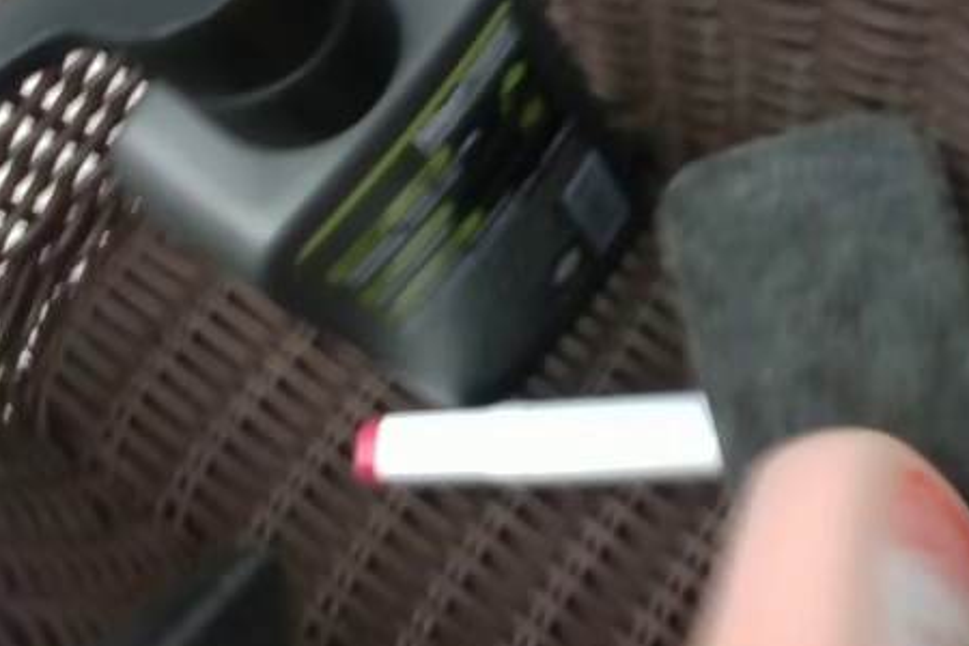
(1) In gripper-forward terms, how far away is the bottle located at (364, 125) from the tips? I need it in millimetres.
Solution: It's 87 millimetres.
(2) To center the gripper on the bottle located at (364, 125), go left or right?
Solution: Left, as far as I can tell.
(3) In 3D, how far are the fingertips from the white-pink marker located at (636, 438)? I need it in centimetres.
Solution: Roughly 14.6 centimetres.
